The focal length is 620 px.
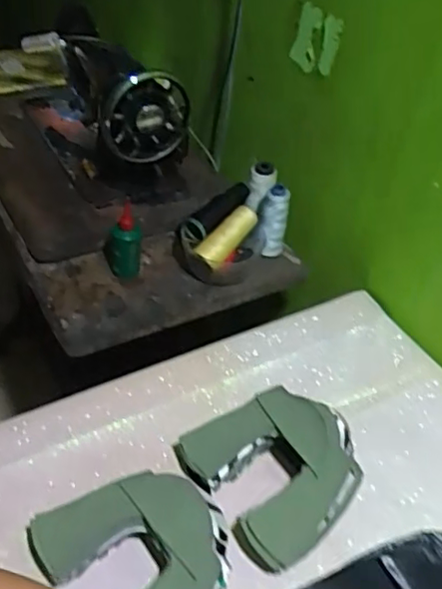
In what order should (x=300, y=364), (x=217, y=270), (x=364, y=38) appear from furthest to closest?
(x=364, y=38), (x=217, y=270), (x=300, y=364)

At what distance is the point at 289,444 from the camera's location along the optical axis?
639 millimetres

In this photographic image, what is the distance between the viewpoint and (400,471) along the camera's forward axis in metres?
0.703

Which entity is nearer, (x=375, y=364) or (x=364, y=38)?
(x=375, y=364)

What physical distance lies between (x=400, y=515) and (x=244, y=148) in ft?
2.413

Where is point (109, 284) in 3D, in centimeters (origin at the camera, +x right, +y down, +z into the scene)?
(-15.8, -1.5, 86.3)

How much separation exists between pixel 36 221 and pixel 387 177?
0.570 metres

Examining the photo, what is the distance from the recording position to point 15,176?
38.71 inches

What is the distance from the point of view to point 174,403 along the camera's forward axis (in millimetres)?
718

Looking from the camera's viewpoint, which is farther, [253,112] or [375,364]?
[253,112]

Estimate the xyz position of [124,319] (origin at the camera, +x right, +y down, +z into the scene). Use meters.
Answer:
(-0.132, 0.035, 0.836)

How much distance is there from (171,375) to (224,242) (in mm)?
223

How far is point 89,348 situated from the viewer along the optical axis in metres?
0.784

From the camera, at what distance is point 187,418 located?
2.308 ft

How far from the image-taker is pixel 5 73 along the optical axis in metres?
1.195

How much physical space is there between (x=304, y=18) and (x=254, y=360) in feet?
1.493

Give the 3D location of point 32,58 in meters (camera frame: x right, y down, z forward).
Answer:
(-0.377, -0.472, 1.223)

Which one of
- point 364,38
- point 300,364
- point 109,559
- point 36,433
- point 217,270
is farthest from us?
point 364,38

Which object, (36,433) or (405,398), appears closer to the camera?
(36,433)

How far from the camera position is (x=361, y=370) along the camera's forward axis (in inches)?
31.75

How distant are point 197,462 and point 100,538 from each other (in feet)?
0.420

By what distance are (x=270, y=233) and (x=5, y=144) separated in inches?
19.25

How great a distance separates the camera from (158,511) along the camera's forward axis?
1.867 feet
